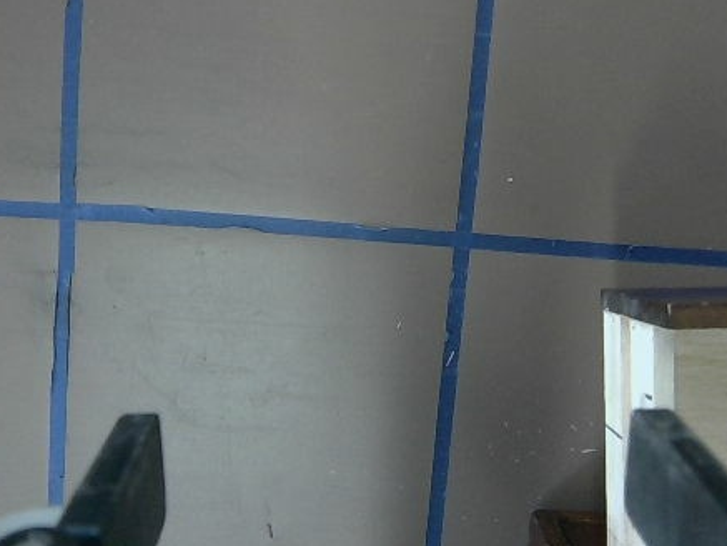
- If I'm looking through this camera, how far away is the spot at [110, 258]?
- Maybe 0.467 m.
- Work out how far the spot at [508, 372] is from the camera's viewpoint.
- Around 0.477 m.
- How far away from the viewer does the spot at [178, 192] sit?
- Close to 0.461 m.
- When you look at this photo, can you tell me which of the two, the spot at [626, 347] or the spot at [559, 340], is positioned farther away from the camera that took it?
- It would be the spot at [559, 340].
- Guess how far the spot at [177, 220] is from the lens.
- The camera is 0.463 m from the spot at [177, 220].
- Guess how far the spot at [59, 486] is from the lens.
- 0.490 m from the camera.
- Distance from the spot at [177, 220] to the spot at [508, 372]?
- Around 0.219 m, point to point.
